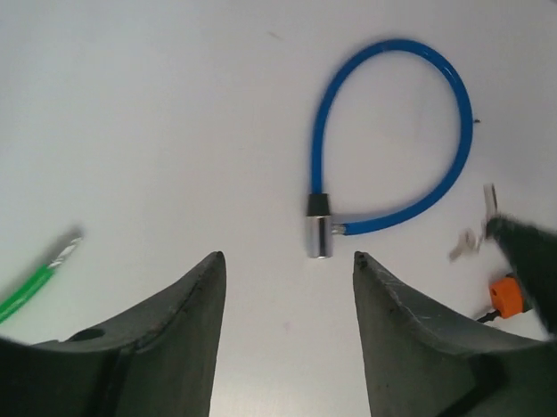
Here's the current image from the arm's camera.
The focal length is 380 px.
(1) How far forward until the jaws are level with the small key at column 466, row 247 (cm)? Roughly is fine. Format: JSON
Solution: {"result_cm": 16}
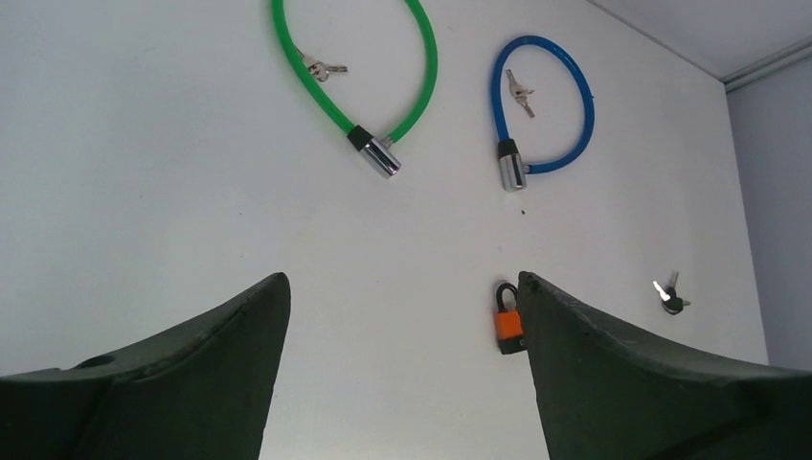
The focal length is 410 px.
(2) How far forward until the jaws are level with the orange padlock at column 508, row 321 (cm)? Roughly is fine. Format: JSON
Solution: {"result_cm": 12}
